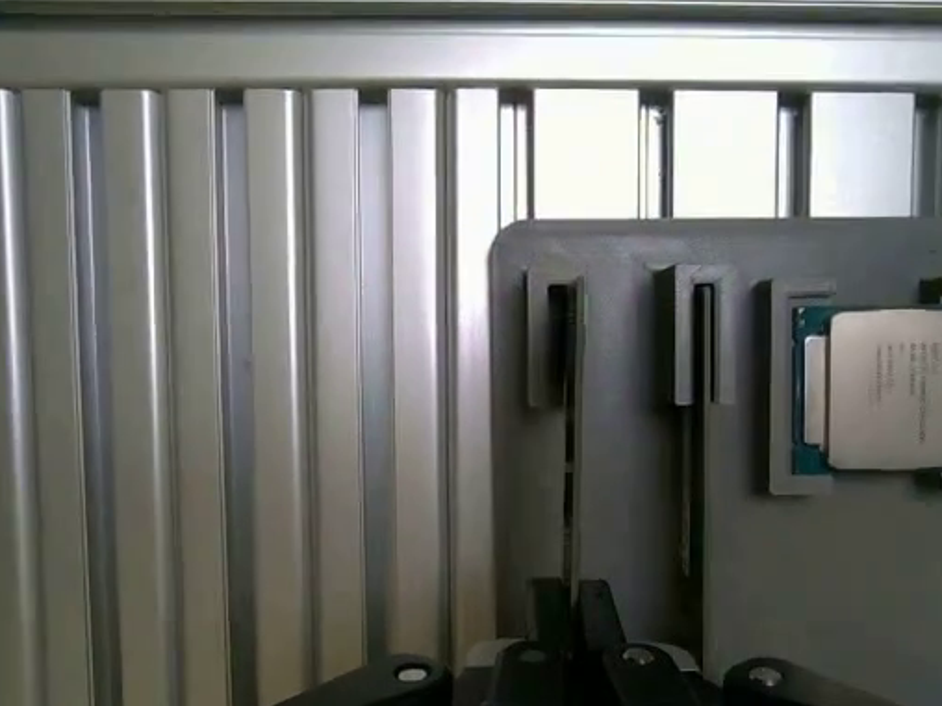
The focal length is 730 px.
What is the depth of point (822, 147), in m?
0.207
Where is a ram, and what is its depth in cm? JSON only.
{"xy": [568, 423], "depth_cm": 19.8}
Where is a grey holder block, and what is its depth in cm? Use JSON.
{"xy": [881, 586], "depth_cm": 20.6}
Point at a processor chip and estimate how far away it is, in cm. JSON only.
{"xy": [892, 386], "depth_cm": 18.9}
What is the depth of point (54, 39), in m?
0.202
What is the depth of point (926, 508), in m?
0.205
